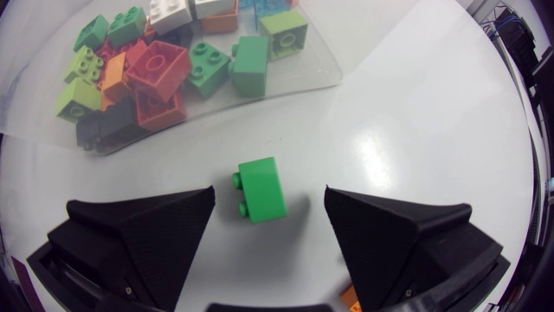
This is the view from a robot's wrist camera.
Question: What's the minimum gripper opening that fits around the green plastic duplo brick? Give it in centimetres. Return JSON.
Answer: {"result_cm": 2}

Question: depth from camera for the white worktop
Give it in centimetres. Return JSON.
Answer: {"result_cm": 14}

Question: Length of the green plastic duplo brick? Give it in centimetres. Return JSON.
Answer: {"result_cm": 3}

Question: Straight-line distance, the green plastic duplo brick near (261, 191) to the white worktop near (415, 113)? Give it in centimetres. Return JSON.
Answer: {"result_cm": 16}

